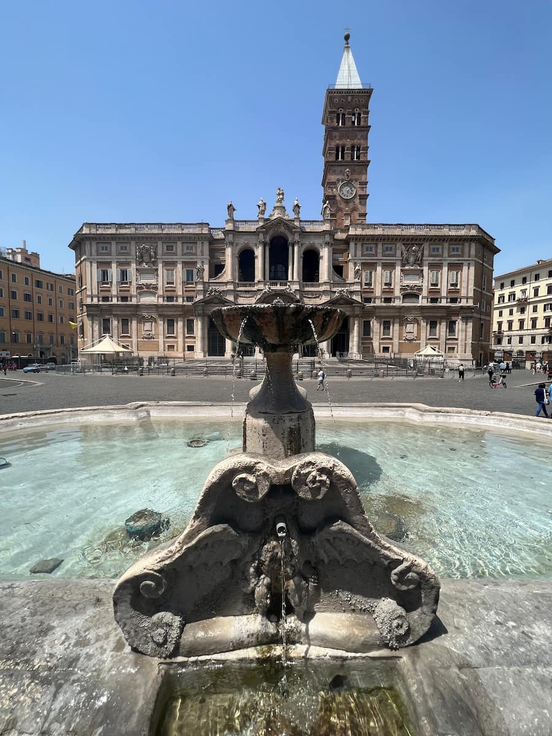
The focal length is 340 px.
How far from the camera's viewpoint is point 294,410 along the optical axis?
384 centimetres

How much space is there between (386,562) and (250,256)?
4392cm

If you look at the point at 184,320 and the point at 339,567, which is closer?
the point at 339,567

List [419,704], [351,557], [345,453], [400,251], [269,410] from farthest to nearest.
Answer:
[400,251], [345,453], [269,410], [351,557], [419,704]

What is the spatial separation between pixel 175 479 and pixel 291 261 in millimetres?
36644

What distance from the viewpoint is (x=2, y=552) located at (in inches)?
130

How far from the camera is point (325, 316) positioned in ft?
12.6

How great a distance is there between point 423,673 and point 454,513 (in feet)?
9.58

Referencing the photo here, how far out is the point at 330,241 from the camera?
3803cm

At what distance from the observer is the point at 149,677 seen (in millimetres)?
1630

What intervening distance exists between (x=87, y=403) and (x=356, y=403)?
916cm

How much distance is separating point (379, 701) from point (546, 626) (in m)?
1.00

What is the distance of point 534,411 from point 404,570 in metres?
12.3

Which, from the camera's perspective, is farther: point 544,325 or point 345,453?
point 544,325

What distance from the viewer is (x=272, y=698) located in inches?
68.6

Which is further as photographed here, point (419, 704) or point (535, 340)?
point (535, 340)

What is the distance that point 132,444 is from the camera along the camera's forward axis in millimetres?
6656

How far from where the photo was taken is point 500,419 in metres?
8.16

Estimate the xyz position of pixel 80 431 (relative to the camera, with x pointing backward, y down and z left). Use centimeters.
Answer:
(-759, 142, 437)

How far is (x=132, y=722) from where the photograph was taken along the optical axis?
141 centimetres

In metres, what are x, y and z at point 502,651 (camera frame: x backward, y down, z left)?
(-1.71, 1.43, -1.14)

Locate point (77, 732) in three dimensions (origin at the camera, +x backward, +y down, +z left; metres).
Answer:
(-1.38, 1.49, 0.81)

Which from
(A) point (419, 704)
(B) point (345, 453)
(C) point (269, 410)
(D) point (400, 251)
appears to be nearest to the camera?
(A) point (419, 704)
